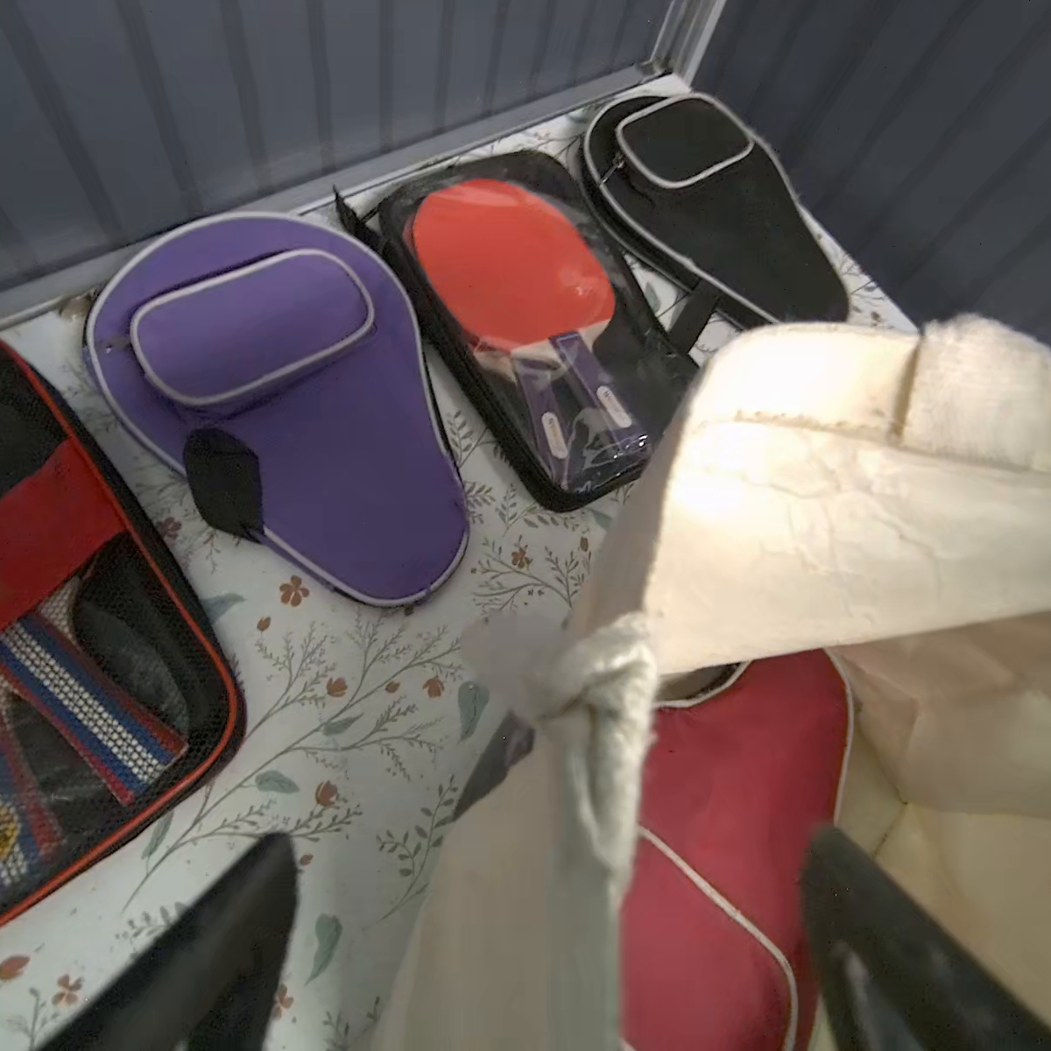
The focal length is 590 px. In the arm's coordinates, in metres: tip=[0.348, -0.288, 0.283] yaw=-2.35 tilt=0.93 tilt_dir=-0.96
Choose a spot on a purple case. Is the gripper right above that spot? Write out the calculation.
Purple case: pixel (286, 391)
Spot straight below the gripper: (434, 832)
Offset right in the picture: about -0.114 m
Offset up in the picture: about 0.238 m
Picture right, in the arm's axes = (cos(yaw), sin(yaw)) = (cos(-2.35), sin(-2.35)) = (-0.703, -0.711)
Picture up, in the arm's axes = (-sin(yaw), cos(yaw)) = (0.711, -0.703)
Move = offset right * picture right + offset up * picture up = -0.114 * (-0.703, -0.711) + 0.238 * (0.711, -0.703) = (0.249, -0.086) m
Target = tip + move = (0.348, -0.288) + (0.249, -0.086) = (0.597, -0.374) m
Length of the move = sqrt(0.249^2 + (-0.086)^2) = 0.263 m
Lined up (within 0.02 m)? 0.263 >= 0.02, so no
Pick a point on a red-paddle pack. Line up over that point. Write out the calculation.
Red-paddle pack: pixel (525, 302)
Spot straight below the gripper: (434, 832)
Offset right in the picture: about 0.037 m
Offset up in the picture: about 0.327 m
Picture right, in the arm's axes = (cos(yaw), sin(yaw)) = (cos(-2.35), sin(-2.35)) = (-0.703, -0.711)
Picture up, in the arm's axes = (-sin(yaw), cos(yaw)) = (0.711, -0.703)
Move = offset right * picture right + offset up * picture up = 0.037 * (-0.703, -0.711) + 0.327 * (0.711, -0.703) = (0.206, -0.256) m
Target = tip + move = (0.348, -0.288) + (0.206, -0.256) = (0.554, -0.544) m
Length of the move = sqrt(0.206^2 + (-0.256)^2) = 0.329 m
Already lined up (within 0.02 m)? 0.329 >= 0.02, so no
